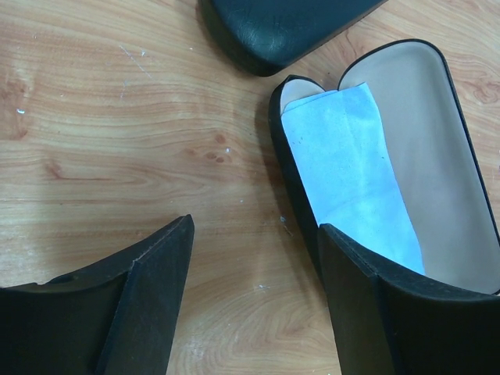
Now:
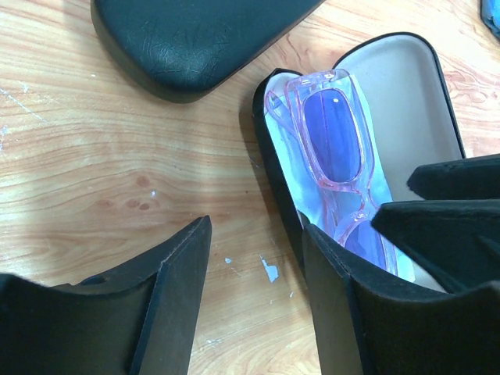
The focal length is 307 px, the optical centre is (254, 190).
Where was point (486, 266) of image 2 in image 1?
moved
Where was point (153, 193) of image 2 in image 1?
[227, 150]
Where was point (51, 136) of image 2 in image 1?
[157, 92]
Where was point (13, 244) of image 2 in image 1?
[122, 171]
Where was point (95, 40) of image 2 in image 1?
[195, 21]
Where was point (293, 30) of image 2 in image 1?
[351, 28]
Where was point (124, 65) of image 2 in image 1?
[220, 38]
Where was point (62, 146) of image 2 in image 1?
[164, 101]
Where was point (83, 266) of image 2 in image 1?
[170, 199]
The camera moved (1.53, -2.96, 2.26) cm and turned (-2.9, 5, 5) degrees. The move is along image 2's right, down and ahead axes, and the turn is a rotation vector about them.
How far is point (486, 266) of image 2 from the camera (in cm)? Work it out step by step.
Match in image 1: it moved, so can't triangulate
Estimated depth ≈ 9.9 cm
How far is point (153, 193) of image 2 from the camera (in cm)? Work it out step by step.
Match in image 1: (227, 150)
Lens distortion: small
Without the rotation = (227, 150) rotated by (2.9, -5, -5) degrees = (195, 137)
Disparity in y = 137 − 193 = -56 px
Pixels from centre = 137 − 190 = -53 px
Depth = (focal length × move down − pixels from centre × move ahead) ÷ disparity = (307 × (-2.96) − (-53) × 2.26) ÷ (-56) = (-908.72 − (-119.78)) ÷ (-56) = -788.94 ÷ (-56) = 14.1 cm
